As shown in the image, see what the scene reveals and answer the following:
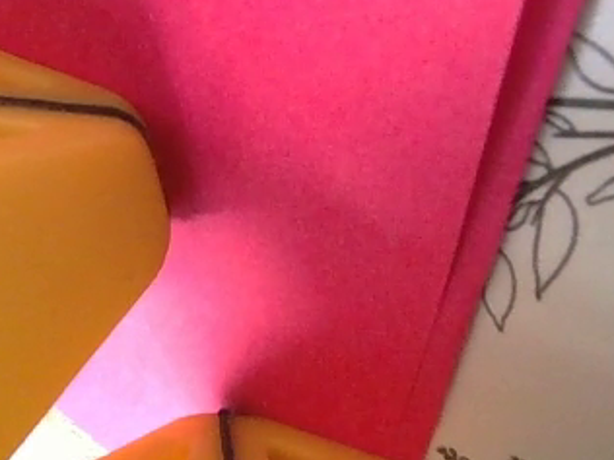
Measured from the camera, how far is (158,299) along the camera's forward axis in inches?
3.50

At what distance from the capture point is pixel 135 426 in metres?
0.109

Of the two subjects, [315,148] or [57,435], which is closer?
[315,148]

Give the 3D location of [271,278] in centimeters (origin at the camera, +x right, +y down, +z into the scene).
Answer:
(-0.4, 0.5, 7.4)

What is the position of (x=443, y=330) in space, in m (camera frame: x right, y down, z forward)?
(0.011, 0.008, 0.066)

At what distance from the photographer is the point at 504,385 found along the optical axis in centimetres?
6.6

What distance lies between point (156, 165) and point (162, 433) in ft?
0.099

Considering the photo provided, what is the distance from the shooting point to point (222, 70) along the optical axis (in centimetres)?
6.5

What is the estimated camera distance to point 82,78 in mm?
77

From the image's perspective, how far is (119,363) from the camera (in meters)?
0.103

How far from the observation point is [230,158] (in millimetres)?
69

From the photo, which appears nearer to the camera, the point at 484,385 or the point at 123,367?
the point at 484,385

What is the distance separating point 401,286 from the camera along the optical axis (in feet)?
0.213

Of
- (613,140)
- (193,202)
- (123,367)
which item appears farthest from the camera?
(123,367)

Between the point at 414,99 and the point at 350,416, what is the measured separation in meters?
0.036
